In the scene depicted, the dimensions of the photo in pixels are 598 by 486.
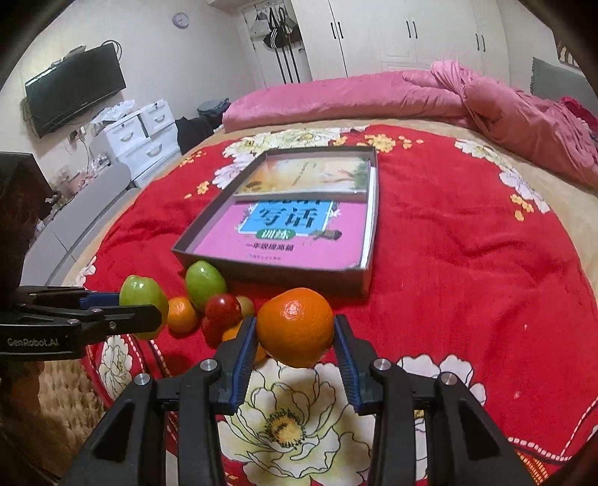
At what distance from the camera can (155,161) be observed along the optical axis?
1.224 m

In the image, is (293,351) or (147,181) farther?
(147,181)

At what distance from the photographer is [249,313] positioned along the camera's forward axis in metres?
0.202

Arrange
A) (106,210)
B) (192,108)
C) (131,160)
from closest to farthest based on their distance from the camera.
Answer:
(106,210), (131,160), (192,108)

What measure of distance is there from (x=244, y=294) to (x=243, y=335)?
0.131 metres

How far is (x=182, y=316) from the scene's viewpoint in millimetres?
204

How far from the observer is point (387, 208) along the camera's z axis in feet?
0.873

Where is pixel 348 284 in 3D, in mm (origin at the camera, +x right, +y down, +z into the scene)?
(44, 19, 190)

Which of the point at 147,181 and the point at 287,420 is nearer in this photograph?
the point at 287,420

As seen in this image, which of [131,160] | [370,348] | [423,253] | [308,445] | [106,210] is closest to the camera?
[370,348]

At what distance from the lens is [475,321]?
5.64 inches

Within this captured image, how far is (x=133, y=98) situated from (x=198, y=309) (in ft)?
6.791

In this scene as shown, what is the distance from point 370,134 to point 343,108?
10.26 inches

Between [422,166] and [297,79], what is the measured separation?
3.263 metres

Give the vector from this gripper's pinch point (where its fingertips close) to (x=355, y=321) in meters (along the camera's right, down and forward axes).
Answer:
(0.047, 0.013, 0.050)

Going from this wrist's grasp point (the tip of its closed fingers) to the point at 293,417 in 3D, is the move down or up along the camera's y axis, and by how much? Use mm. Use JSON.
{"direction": "down", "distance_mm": 75}

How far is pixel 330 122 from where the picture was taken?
0.622m

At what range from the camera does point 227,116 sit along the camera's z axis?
30.00 inches

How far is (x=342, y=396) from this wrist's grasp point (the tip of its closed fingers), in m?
0.067

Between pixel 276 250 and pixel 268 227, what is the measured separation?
4.7cm

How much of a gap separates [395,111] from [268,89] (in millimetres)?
553

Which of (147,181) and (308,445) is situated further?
(147,181)

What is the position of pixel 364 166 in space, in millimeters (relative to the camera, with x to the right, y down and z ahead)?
(113, -157, 347)

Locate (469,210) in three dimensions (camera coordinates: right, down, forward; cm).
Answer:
(22.5, -6.7, 23.0)

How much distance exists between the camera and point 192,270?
0.216 metres

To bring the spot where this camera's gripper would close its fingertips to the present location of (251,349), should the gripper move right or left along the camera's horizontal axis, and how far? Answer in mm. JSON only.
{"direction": "left", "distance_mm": 22}

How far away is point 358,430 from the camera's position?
0.388 feet
